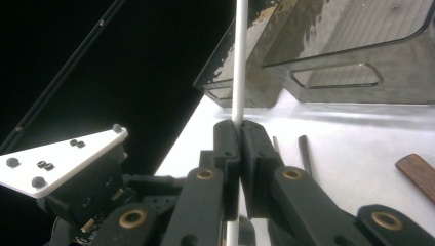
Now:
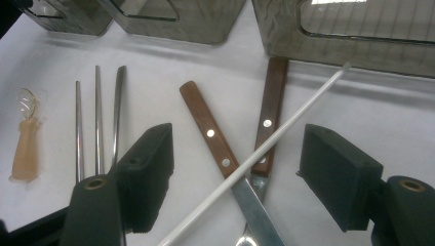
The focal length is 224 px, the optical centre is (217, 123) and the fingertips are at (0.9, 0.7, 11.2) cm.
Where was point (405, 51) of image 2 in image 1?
out of view
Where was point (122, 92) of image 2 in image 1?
[310, 165]
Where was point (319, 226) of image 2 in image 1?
out of view
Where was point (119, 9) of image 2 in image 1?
[299, 84]
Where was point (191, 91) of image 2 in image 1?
[420, 169]
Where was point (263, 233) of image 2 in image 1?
out of view
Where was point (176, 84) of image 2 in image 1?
[384, 156]
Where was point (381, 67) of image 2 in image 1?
out of view
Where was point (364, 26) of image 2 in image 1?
out of view
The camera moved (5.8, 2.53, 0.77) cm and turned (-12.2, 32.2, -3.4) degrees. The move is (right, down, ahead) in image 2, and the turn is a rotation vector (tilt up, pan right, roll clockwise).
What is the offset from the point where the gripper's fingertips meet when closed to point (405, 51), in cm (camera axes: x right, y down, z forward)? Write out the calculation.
In image 1: out of view, so can't triangulate
Depth ≈ 13.4 cm
Right of the camera ≈ 11.4 cm
Down from the camera ≈ -4.3 cm
From the fingertips = (right, down, depth) - fingertips = (11.4, -4.3, 13.4) - (0.9, 0.7, 11.2) = (10.5, -5.0, 2.2) cm
If I closed now, would that point be between the fingertips? no
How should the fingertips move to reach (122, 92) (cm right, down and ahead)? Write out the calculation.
In image 1: (310, 165)
Lens distortion: small
With the camera's turn undone = (310, 165) rotated by (12.2, -32.2, 3.4) degrees = (177, 116)
Disparity in x = 177 - 122 = 55 px
Pixels from centre = 177 - 217 = -40 px
Depth = (focal length × move right - pixels from centre × move ahead) / disparity = (224 × 5.8 - (-40) × 0.77) / 55 = (1299.2 - (-30.8)) / 55 = 1330 / 55 = 24.2 cm
Right of the camera = (x - centre x) × depth / focal length = (122 - 217) × 24.2 / 224 = -10.3 cm
Down from the camera = (y - centre y) × depth / focal length = (92 - 123) × 24.2 / 224 = -3.3 cm
From the fingertips = (right, down, depth) - fingertips = (-10.3, -3.3, 24.2) - (0.9, 0.7, 11.2) = (-11.2, -4.0, 13.0) cm
If I closed now, would that point be between the fingertips? no
